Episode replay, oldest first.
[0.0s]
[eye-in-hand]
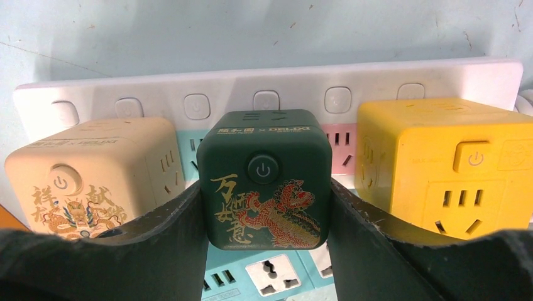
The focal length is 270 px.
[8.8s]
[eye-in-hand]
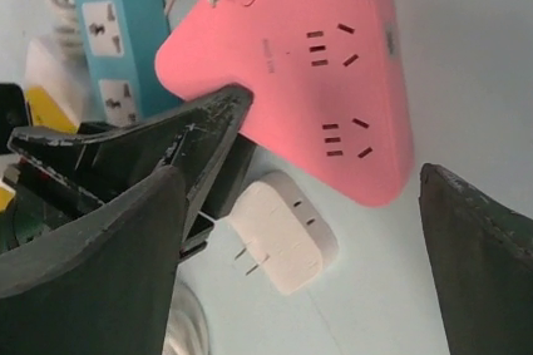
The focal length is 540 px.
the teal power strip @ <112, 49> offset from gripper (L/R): left 11.9cm
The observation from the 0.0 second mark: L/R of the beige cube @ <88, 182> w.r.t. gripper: left
